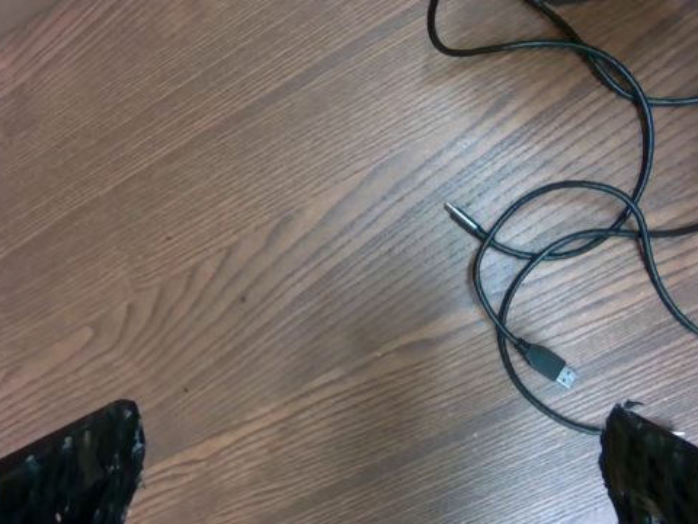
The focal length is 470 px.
closer to camera: the spot at x=22, y=54 or the spot at x=349, y=223? Answer: the spot at x=349, y=223
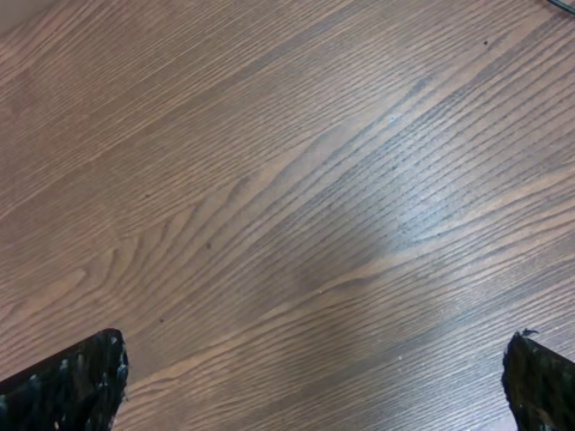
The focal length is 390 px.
closer to camera: the spot at x=49, y=143 or the spot at x=382, y=77? Answer: the spot at x=382, y=77
